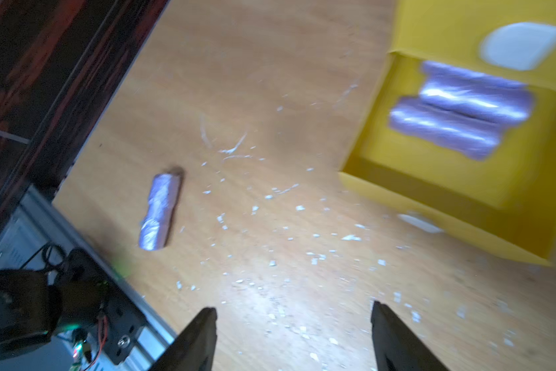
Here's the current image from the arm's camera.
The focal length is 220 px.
**Question:** to point at the lilac roll at x=458, y=132 how must the gripper move in left right and up down
**Answer:** 179 mm to the right and 34 mm up

**Question:** How far do I need to slide sideways to line up with the yellow drawer at x=498, y=202?
**Answer:** 229 mm to the right

**Question:** Compute the distance along the gripper's forward axis from the finger tips to the yellow drawer at x=498, y=202.
**Answer:** 155 mm

